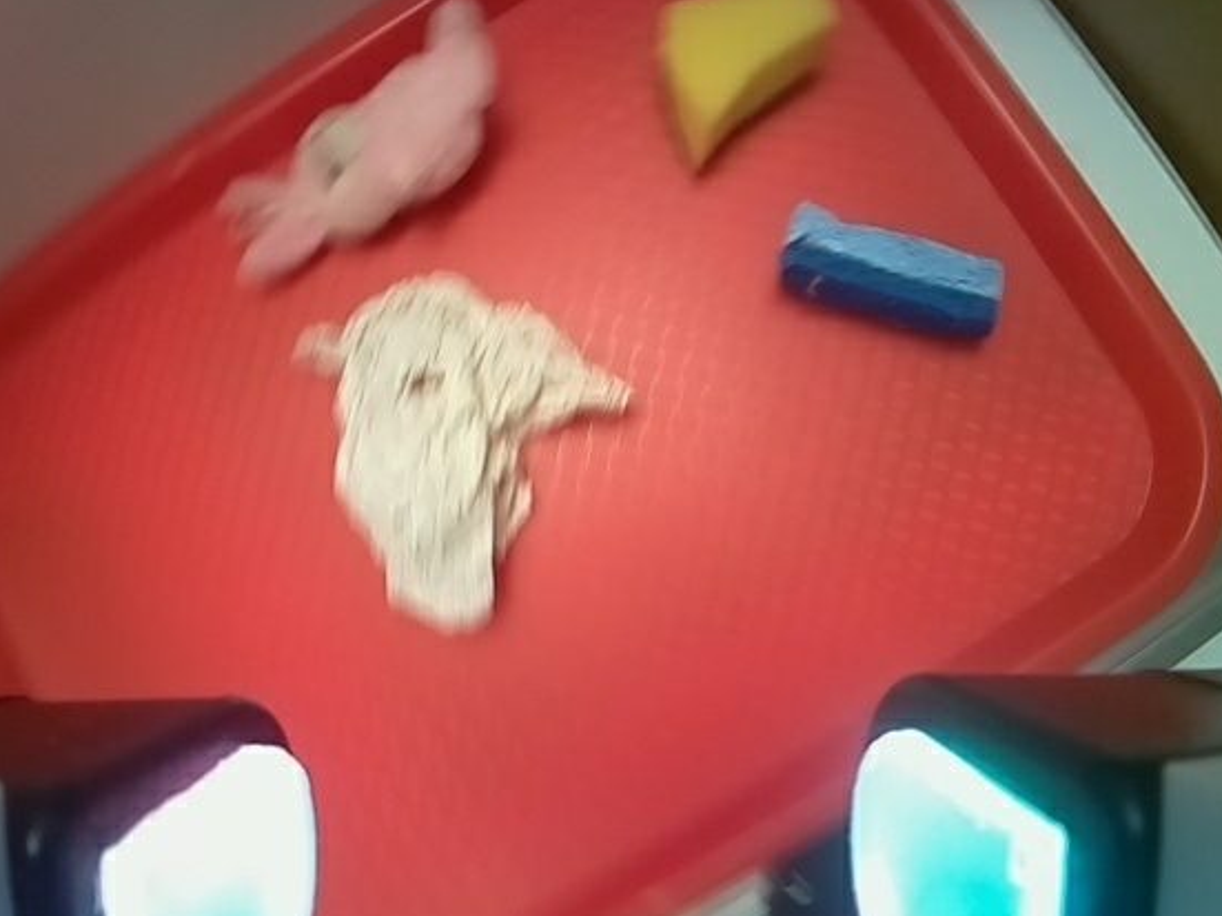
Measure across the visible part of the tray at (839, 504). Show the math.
Real size ≈ 30.3 cm
Edge pixels: (281, 72), (795, 843)
Size in pixels = √((795 - 281)² + (843 - 72)²) = 927 px
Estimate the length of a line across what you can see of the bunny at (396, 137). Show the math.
Real size ≈ 11.0 cm
Edge pixels: (240, 272), (494, 53)
Size in pixels = √((494 - 240)² + (272 - 53)²) = 335 px
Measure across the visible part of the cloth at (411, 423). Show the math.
Real size ≈ 9.4 cm
Edge pixels: (298, 350), (530, 501)
Size in pixels = √((530 - 298)² + (501 - 350)²) = 277 px
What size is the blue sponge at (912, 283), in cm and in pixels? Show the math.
Real size ≈ 6.5 cm
Edge pixels: (786, 245), (998, 309)
Size in pixels = √((998 - 786)² + (309 - 245)²) = 221 px
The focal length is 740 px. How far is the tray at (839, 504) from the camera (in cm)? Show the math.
Distance = focal length · real size / size in pixels = 740 · 30.3 / 927 = 24.2 cm
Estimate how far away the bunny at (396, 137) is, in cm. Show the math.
Distance = focal length · real size / size in pixels = 740 · 11.0 / 335 = 24.3 cm
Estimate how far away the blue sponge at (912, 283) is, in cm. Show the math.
Distance = focal length · real size / size in pixels = 740 · 6.5 / 221 = 21.8 cm
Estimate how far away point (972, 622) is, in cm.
22.4
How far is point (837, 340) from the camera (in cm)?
23.2
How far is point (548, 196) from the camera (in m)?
0.24
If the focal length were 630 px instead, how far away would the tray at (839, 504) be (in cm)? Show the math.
Distance = focal length · real size / size in pixels = 630 · 30.3 / 927 = 20.6 cm
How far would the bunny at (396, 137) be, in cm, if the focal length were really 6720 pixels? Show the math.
Distance = focal length · real size / size in pixels = 6720 · 11.0 / 335 = 220.7 cm
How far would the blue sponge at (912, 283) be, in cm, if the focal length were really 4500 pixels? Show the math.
Distance = focal length · real size / size in pixels = 4500 · 6.5 / 221 = 132.4 cm
